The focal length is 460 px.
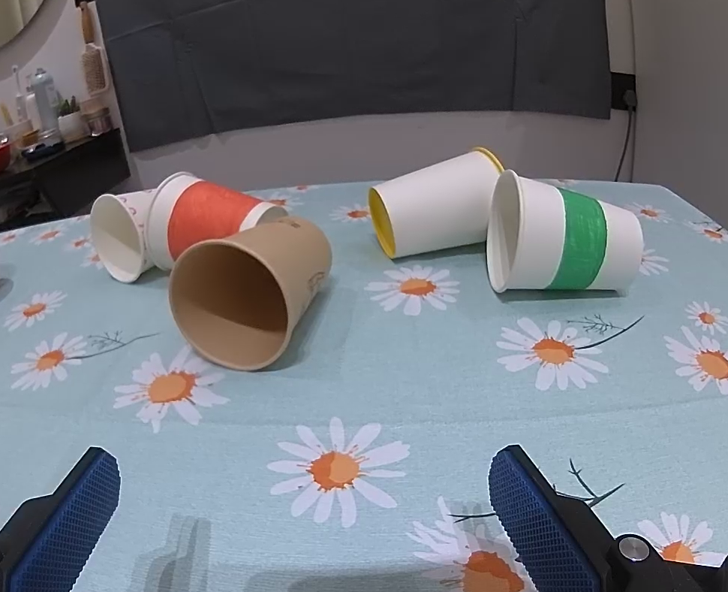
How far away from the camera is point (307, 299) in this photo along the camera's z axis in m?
0.230

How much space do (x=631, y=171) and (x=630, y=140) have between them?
0.078 metres

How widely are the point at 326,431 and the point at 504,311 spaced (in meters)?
0.133

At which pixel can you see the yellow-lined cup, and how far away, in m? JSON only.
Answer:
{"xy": [430, 209], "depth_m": 0.305}

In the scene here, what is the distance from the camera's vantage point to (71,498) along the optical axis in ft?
0.248

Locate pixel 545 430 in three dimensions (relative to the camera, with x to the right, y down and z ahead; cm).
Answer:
(8.0, 5.6, 18.3)

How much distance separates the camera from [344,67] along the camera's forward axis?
89.6cm

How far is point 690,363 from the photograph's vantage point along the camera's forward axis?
21.0cm

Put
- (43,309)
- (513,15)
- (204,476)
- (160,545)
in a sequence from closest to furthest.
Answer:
(160,545), (204,476), (43,309), (513,15)

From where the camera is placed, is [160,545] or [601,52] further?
[601,52]

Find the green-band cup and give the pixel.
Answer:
[563, 234]

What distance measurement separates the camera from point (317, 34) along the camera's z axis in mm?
862

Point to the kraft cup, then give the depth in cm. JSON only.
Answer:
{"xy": [251, 291], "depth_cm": 26.6}

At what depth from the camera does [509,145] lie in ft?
3.152

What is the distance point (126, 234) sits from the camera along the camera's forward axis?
12.56 inches

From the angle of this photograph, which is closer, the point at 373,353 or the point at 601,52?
the point at 373,353

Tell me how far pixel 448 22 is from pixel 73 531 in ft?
3.321

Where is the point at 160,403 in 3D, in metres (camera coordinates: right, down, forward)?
(-0.100, 0.053, 0.210)

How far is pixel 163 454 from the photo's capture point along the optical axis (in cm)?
18.0

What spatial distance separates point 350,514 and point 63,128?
1164 millimetres
